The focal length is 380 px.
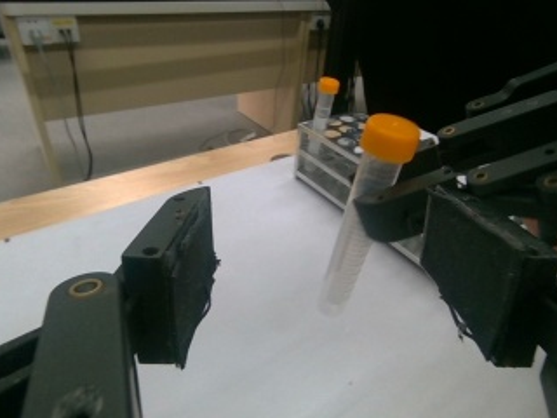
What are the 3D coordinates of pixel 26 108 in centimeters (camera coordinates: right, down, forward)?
(-154.4, -61.5, 230.6)

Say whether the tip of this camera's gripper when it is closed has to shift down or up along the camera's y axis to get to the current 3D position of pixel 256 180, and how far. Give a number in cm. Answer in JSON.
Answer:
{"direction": "up", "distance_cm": 3.7}

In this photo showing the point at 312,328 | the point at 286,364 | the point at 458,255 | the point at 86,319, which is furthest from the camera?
the point at 312,328

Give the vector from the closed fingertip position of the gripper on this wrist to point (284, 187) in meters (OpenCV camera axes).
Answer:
(-0.003, -0.028, 0.348)

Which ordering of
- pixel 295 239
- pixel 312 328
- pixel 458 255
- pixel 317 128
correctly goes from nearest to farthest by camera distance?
pixel 458 255
pixel 312 328
pixel 295 239
pixel 317 128

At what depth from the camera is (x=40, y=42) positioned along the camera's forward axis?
124.2 cm

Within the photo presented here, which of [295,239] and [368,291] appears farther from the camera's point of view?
[295,239]

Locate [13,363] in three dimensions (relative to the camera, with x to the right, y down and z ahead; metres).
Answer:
(-0.043, 0.025, 0.061)

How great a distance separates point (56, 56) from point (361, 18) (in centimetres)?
110.0

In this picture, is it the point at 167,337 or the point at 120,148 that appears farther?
the point at 120,148

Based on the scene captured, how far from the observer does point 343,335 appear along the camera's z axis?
291mm

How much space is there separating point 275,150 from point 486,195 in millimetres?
461

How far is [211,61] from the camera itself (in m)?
1.587

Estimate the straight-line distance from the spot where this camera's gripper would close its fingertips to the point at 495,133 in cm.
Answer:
10.7

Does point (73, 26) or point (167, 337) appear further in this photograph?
point (73, 26)

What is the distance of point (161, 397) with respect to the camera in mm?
242

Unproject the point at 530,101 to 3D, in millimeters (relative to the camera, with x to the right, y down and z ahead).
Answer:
(109, -46, 161)

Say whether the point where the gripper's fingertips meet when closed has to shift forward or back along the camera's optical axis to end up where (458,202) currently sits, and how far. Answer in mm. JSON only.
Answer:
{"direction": "back", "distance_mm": 24}

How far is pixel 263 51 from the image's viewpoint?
167.9cm

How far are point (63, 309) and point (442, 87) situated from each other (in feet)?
4.467

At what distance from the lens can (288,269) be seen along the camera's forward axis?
34.5 cm

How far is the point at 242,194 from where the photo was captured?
0.442m

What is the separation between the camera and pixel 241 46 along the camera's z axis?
5.297ft

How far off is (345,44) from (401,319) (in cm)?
137.6

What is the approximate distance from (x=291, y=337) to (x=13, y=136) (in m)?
2.287

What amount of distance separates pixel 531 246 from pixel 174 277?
67mm

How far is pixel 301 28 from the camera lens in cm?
170.6
